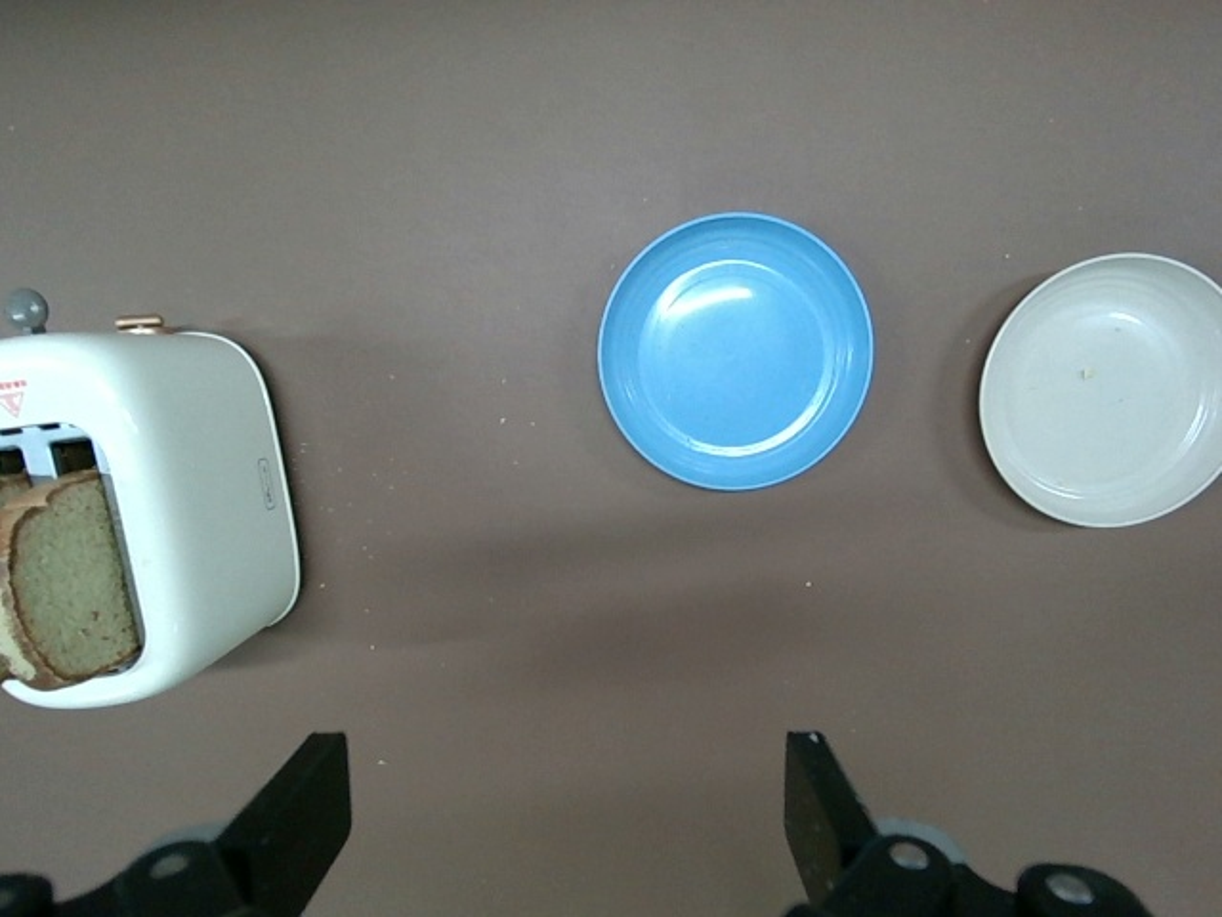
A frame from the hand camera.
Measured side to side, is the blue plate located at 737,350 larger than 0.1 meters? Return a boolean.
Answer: true
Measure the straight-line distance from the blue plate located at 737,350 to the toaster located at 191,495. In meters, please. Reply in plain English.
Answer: Taking depth into account, the blue plate located at 737,350 and the toaster are 0.378 meters apart.
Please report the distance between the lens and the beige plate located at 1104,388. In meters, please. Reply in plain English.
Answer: The camera sees the beige plate located at 1104,388 at a depth of 0.548 meters.
